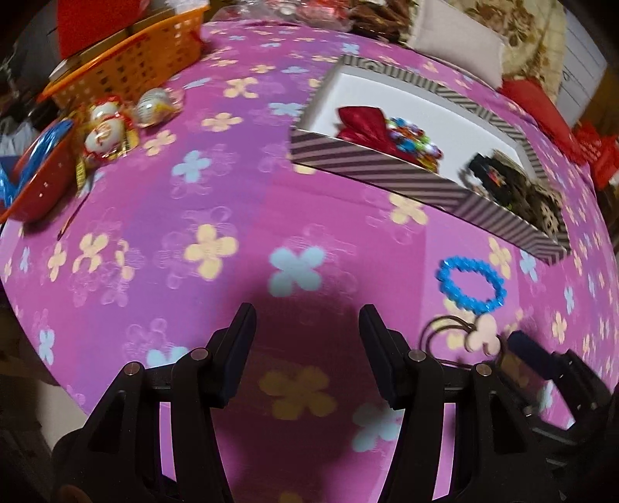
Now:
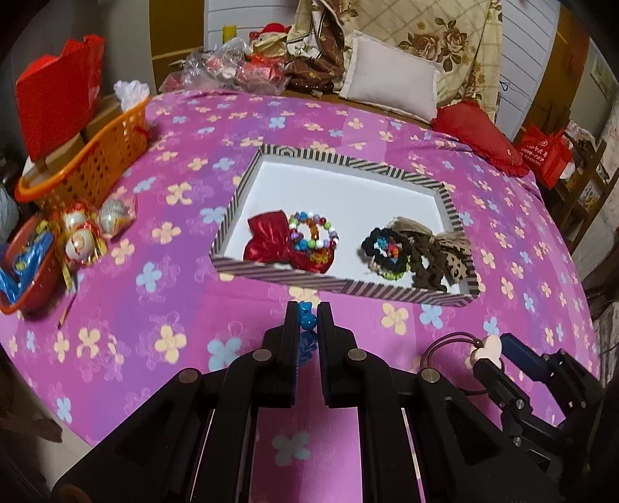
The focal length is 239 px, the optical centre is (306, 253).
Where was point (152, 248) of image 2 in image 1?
[200, 137]
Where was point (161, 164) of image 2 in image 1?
[216, 69]
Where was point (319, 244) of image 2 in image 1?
[428, 148]
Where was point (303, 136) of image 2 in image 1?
hidden
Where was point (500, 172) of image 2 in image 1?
[562, 154]
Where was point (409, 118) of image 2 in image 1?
[476, 80]
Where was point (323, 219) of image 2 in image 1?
[422, 132]
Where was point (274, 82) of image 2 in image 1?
[339, 21]
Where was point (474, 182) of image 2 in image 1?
[543, 153]
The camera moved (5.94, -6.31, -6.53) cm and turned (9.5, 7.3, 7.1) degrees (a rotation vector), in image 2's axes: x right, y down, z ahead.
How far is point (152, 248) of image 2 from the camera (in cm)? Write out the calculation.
In image 1: (200, 137)
Lens distortion: too large to triangulate
Estimated depth ~ 27.4 cm
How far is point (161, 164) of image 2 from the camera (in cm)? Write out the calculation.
In image 1: (216, 69)
Lens distortion: too large to triangulate
Estimated depth ~ 37.9 cm
